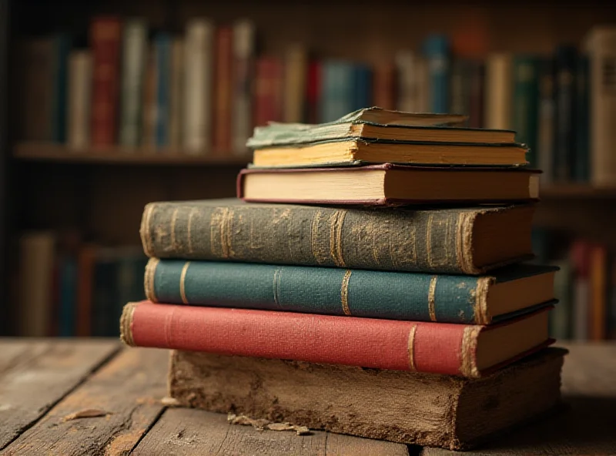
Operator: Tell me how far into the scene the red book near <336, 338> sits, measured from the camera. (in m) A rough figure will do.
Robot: 0.69 m
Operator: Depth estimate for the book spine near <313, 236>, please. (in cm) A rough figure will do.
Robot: 71 cm
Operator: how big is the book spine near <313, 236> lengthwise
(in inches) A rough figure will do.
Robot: 8 in
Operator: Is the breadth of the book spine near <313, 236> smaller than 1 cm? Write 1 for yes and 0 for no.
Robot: 0
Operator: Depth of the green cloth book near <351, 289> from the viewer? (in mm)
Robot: 695 mm
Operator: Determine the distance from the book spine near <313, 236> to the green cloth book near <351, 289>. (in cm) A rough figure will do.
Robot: 4 cm
